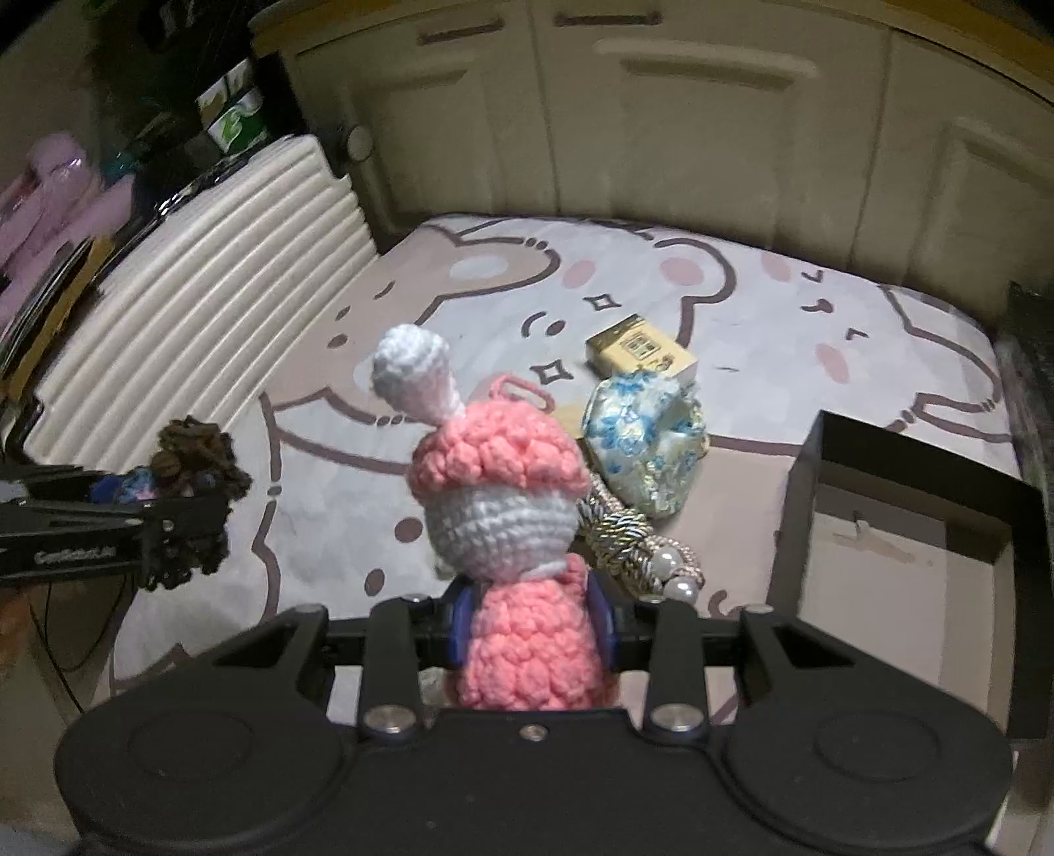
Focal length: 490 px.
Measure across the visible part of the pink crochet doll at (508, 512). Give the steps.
Actual size ~ 4.3 cm
Edge pixels: (429, 534), (585, 492)
Size in the image = sqrt((585 - 429)**2 + (534 - 492)**2) = 162 px
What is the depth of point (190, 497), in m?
0.18
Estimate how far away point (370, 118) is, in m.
0.52
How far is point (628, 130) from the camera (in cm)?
43.5
